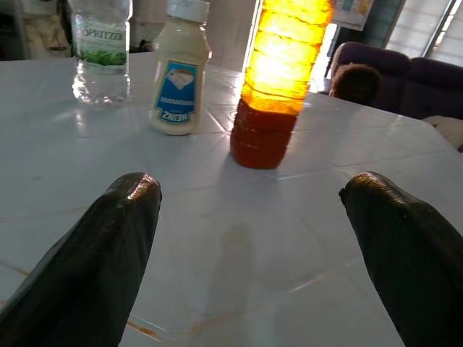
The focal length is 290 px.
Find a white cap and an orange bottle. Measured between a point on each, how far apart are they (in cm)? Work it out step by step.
White cap: at (195, 12), depth ≈ 30.9 cm
Orange bottle: at (291, 24), depth ≈ 26.0 cm
Difference across the image ≈ 9.9 cm
Depth difference = 30.9 - 26.0 = 4.9 cm
Straight-line distance = √(difference across the image² + depth difference²) = √(9.9² + 4.9²) = 11.0 cm
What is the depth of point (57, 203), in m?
0.208
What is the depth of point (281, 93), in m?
0.293
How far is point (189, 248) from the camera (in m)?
0.199
